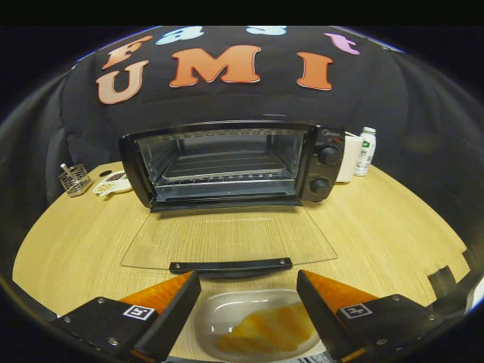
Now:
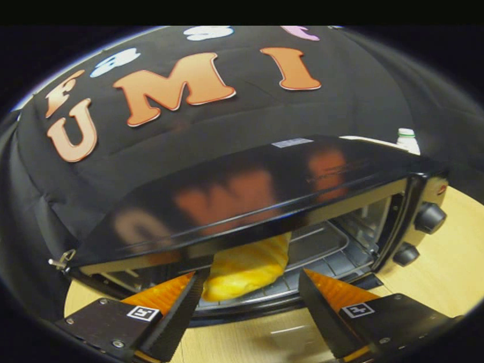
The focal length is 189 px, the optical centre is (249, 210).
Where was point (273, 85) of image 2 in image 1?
[292, 81]
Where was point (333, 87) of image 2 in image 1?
[342, 92]
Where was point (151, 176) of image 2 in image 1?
[169, 126]
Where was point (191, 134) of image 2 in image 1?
[213, 101]
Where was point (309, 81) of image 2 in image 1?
[323, 83]
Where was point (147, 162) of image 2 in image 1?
[170, 113]
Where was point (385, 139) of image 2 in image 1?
hidden
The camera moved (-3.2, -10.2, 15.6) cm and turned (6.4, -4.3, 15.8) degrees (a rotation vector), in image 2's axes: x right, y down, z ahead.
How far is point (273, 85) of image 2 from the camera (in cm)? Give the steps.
Same point in image 1: (292, 81)
Lens distortion: too large to triangulate
Depth ~ 50.6 cm
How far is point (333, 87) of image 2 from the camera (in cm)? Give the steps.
Same point in image 1: (342, 92)
Lens distortion: too large to triangulate
Depth ~ 51.8 cm
